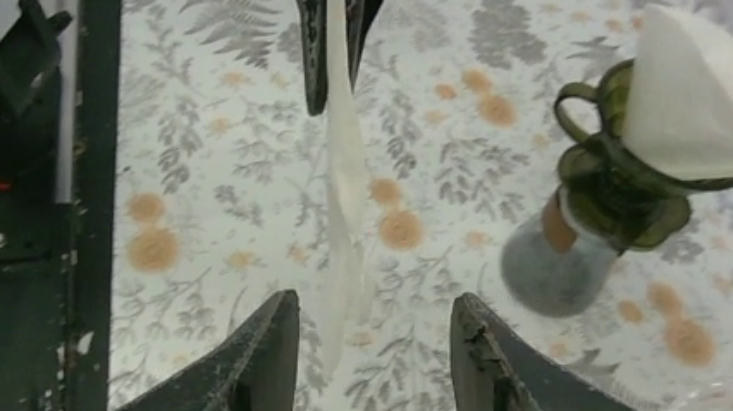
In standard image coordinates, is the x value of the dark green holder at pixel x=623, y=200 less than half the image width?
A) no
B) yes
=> A
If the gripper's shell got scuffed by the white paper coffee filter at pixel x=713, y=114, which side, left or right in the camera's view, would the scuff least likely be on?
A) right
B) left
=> B
